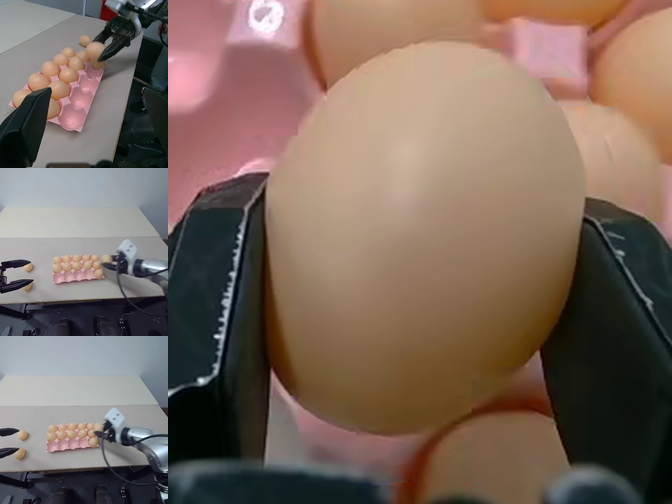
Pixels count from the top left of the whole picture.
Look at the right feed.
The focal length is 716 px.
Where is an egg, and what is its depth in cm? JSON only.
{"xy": [427, 235], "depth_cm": 7.2}
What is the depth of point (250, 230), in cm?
7.7
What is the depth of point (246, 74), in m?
0.16
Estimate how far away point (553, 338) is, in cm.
8.4
